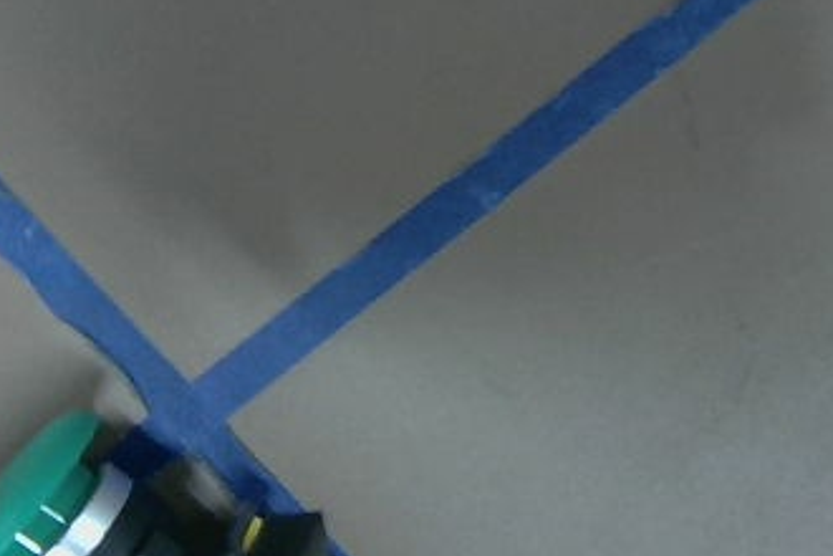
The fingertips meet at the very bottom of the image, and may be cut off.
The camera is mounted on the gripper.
(1) Operator check: the green-capped button left or right of TCP?
Solution: Left.
